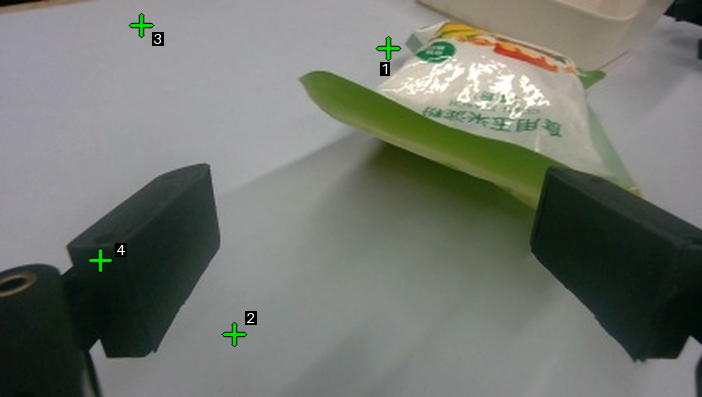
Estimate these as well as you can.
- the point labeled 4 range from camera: 0.059 m
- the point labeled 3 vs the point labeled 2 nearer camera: the point labeled 2
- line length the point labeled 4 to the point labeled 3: 0.355 m
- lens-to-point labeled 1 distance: 0.344 m
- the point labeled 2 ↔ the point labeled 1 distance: 0.294 m
